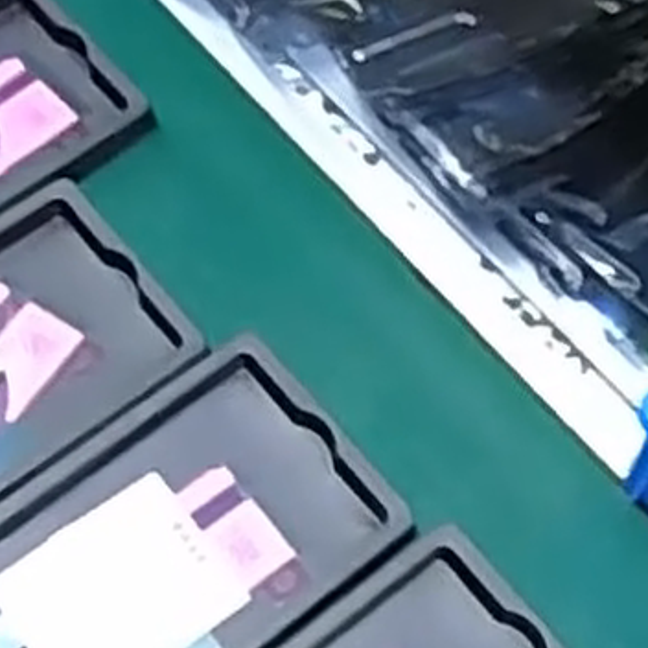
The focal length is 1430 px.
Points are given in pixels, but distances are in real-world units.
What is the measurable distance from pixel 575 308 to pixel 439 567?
118mm

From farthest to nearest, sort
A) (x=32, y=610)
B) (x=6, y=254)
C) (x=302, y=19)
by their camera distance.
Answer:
(x=302, y=19) → (x=6, y=254) → (x=32, y=610)

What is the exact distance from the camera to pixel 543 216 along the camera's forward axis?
1.718ft

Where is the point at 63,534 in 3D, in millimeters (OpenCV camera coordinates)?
(-88, 71, 481)

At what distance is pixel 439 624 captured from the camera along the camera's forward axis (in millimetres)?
470

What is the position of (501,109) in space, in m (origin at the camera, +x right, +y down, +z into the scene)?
(0.066, -0.080, 0.537)

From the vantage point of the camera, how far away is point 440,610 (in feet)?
1.546

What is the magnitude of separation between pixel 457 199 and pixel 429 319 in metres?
0.046

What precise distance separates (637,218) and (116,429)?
19.7cm

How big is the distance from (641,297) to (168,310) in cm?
16.9

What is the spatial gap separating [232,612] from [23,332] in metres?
0.128

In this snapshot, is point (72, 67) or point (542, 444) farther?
point (72, 67)

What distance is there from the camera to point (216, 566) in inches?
18.86

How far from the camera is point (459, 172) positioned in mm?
530

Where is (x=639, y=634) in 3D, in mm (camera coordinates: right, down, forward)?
(103, 102, 471)

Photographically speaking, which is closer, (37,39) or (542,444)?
(542,444)

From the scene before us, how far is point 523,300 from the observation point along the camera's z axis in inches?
21.20

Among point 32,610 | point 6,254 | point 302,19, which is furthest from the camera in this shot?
point 302,19

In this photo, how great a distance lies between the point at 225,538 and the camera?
483 mm

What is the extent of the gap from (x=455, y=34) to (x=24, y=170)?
0.571ft

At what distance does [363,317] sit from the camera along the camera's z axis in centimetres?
53.6

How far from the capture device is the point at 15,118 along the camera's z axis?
0.558 meters

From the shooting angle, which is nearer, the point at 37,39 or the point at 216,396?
the point at 216,396
